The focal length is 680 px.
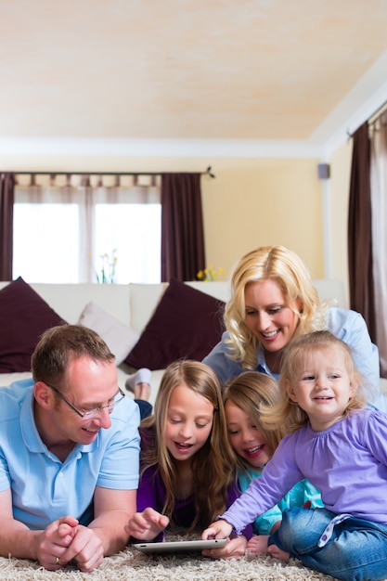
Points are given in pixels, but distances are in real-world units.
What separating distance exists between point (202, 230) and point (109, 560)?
5.94 meters

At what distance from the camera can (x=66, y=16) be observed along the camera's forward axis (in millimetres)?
4371

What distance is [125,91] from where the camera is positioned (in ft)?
19.2

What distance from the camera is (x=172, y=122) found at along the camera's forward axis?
22.1 ft

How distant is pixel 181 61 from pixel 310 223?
2932 millimetres

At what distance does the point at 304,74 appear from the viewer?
18.0ft

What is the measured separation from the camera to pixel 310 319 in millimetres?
2299

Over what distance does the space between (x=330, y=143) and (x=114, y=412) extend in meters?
6.12

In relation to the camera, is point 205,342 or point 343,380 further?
point 205,342

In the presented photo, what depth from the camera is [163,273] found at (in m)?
7.26

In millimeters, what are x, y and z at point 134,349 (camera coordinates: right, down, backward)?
(-326, 324, -3721)

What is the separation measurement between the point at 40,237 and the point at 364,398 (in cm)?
606

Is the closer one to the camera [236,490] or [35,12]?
[236,490]

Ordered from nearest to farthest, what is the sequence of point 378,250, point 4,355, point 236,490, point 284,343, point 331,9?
point 236,490
point 284,343
point 4,355
point 331,9
point 378,250

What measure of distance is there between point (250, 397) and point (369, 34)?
3532 mm

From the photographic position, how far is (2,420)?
1.67 meters

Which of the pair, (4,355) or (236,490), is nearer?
(236,490)

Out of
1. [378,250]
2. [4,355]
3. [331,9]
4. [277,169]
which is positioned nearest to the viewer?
[4,355]

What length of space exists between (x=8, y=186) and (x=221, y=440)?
591 cm

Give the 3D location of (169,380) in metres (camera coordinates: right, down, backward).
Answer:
(-0.07, 0.26, -1.98)

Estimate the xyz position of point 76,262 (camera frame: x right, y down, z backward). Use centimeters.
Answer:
(-126, -31, -731)

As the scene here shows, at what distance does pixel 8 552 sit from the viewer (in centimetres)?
160

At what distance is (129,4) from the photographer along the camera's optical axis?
165 inches
